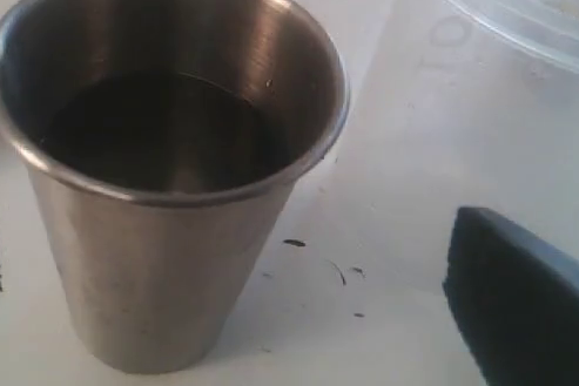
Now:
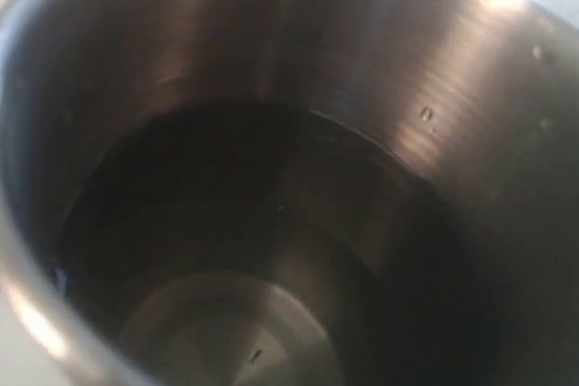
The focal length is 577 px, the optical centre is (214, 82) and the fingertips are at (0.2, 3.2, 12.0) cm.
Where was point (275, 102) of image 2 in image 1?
[167, 71]
